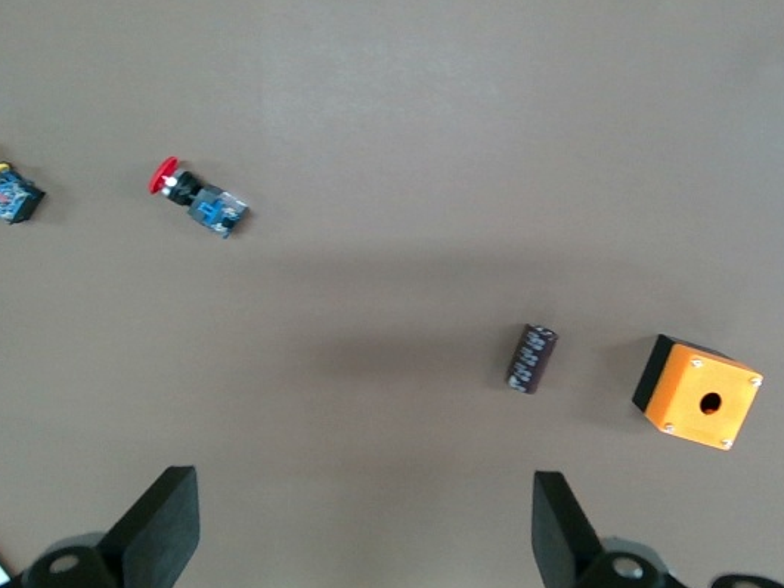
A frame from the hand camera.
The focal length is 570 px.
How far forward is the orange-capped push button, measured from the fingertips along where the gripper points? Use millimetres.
335
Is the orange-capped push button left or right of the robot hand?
right
